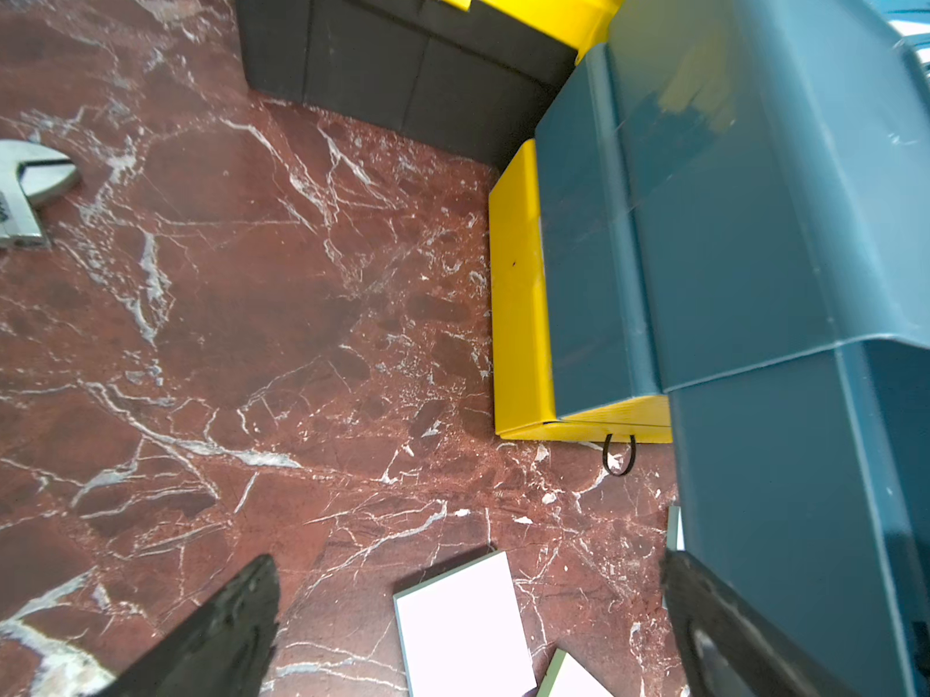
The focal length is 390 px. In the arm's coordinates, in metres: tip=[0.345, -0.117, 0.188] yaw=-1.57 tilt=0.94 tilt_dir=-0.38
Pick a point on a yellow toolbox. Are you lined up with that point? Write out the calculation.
Yellow toolbox: at (528, 419)
Spot straight below the gripper: (343, 534)
Gap right in the picture ≈ 0.096 m
Gap up in the picture ≈ 0.063 m
Picture right, in the arm's axes = (cos(yaw), sin(yaw)) = (cos(-1.57), sin(-1.57)) = (0.001, -1.000)
Picture up, in the arm's axes = (-sin(yaw), cos(yaw)) = (1.000, 0.001)
Move = gap right × picture right + gap up × picture up = 0.096 × (0.001, -1.000) + 0.063 × (1.000, 0.001) = (0.063, -0.096) m
Goal = tip + move = (0.345, -0.117) + (0.063, -0.096) = (0.408, -0.213) m
Length of the move = √(0.063² + (-0.096)²) = 0.115 m
Lined up (within 0.02 m)? 0.115 ≥ 0.02, so no
